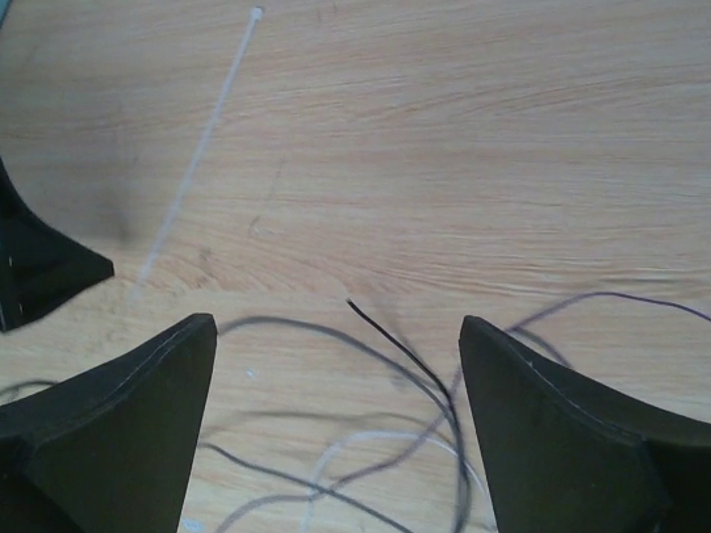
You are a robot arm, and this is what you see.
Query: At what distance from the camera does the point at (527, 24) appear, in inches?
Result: 13.9in
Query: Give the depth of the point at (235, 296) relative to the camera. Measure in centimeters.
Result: 36.6cm
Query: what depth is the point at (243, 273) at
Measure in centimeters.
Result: 36.8cm
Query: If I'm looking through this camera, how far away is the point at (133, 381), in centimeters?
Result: 9.5cm
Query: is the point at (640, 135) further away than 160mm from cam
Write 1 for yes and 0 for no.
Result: 1
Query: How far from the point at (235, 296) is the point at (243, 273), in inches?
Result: 0.7in
